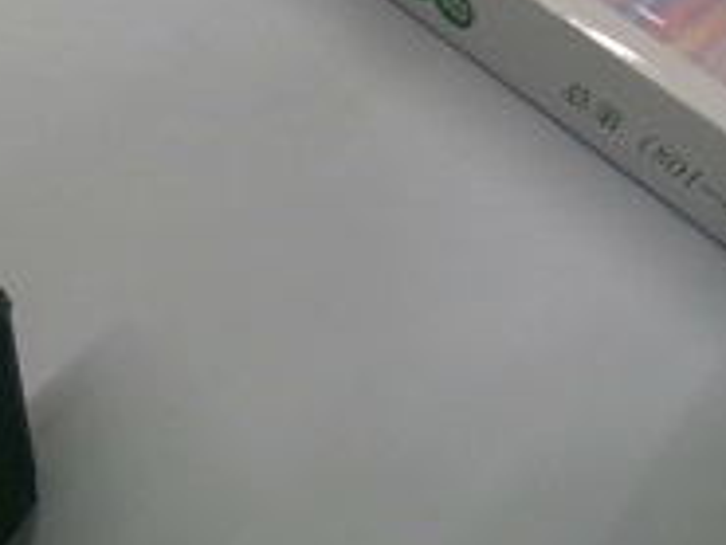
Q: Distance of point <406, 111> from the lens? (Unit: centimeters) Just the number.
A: 11.7
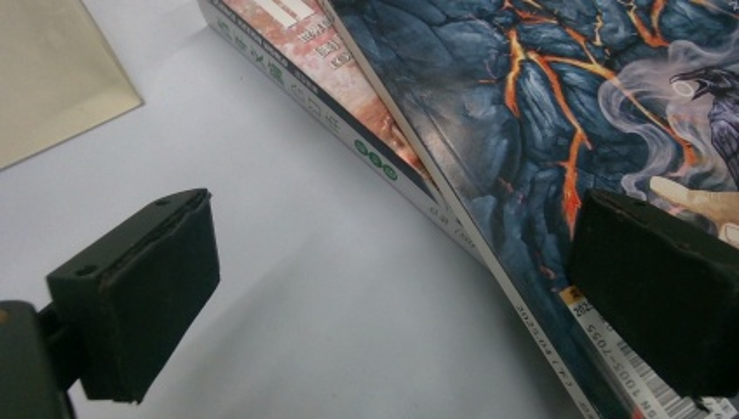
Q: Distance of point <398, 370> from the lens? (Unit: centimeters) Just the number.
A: 11.5
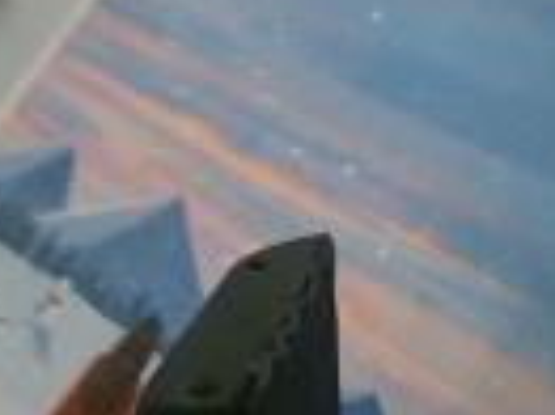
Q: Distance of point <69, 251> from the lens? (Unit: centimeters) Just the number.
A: 20.6
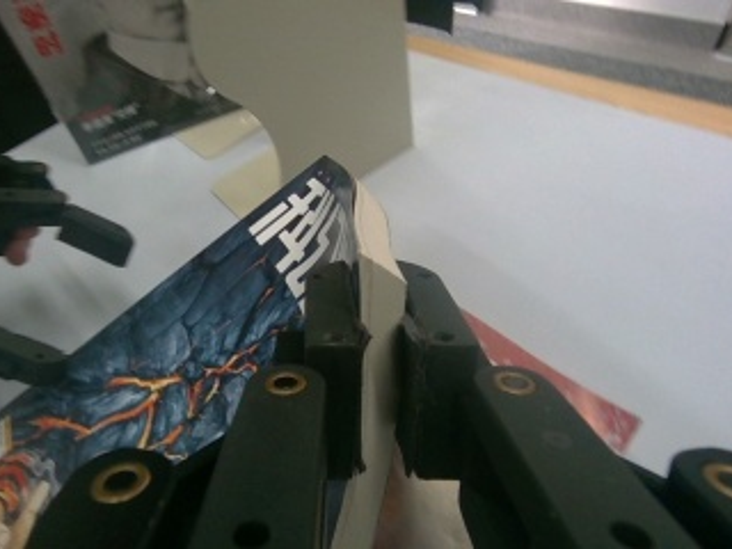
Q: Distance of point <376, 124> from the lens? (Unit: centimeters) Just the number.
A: 33.7
